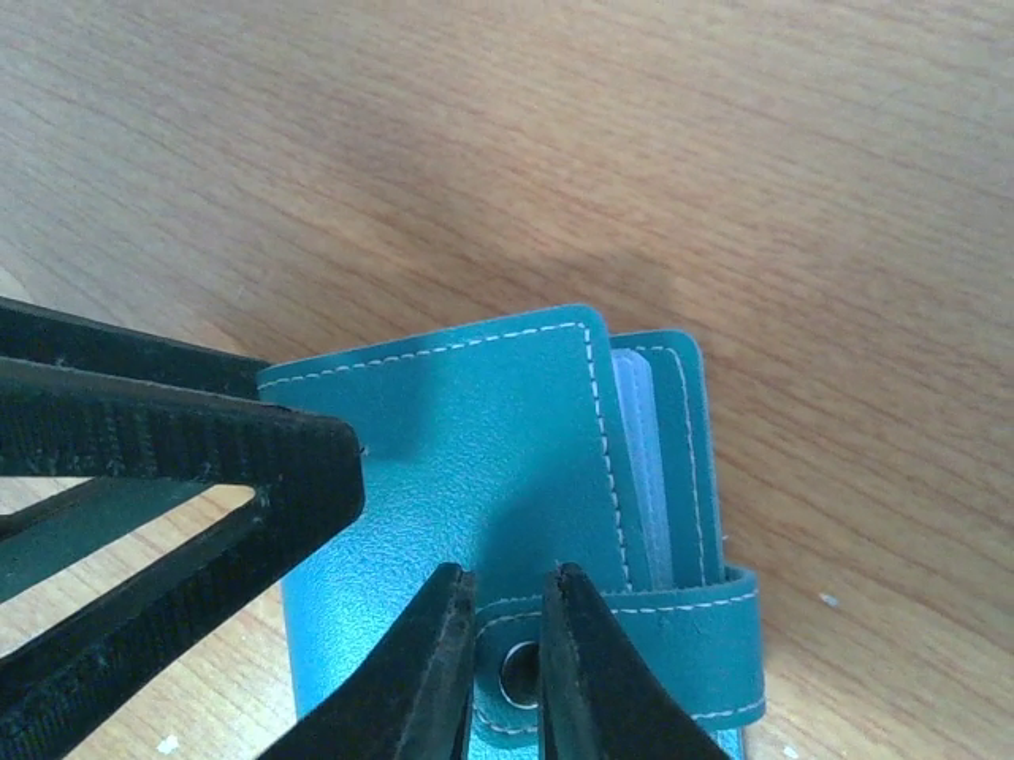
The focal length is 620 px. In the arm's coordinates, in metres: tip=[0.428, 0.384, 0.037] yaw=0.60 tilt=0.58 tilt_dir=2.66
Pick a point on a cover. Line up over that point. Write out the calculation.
Cover: at (477, 444)
Spot straight below the gripper: (516, 588)
Error right in the picture ≈ -0.007 m
Error up in the picture ≈ 0.022 m
Picture right, in the arm's axes = (cos(yaw), sin(yaw)) = (cos(0.60), sin(0.60)) = (0.825, 0.565)
Picture up, in the arm's axes = (-sin(yaw), cos(yaw)) = (-0.565, 0.825)
Move = error right × picture right + error up × picture up = -0.007 × (0.825, 0.565) + 0.022 × (-0.565, 0.825) = (-0.018, 0.014) m
Goal = tip + move = (0.428, 0.384) + (-0.018, 0.014) = (0.410, 0.398) m
Length of the move = √((-0.018)² + 0.014²) = 0.023 m
Lined up before moving (within 0.02 m)? 0.023 ≥ 0.02, so no
